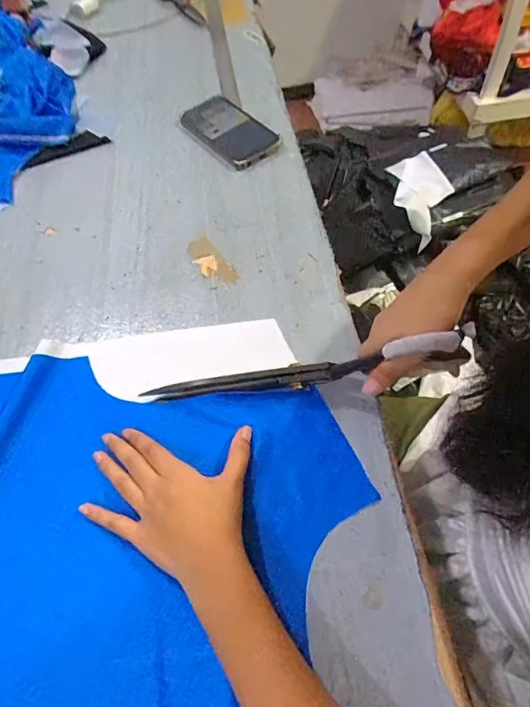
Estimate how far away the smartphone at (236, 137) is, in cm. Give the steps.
Opposite edges: (194, 106), (266, 157)
Real span across the view ≈ 13.3 cm
Apparent span = √((266 - 194)² + (157 - 106)²) = 88 px
Focal length ≈ 440 px
Distance from the camera = focal length · real span / apparent span = 440 · 13.3 / 88 = 66.5 cm
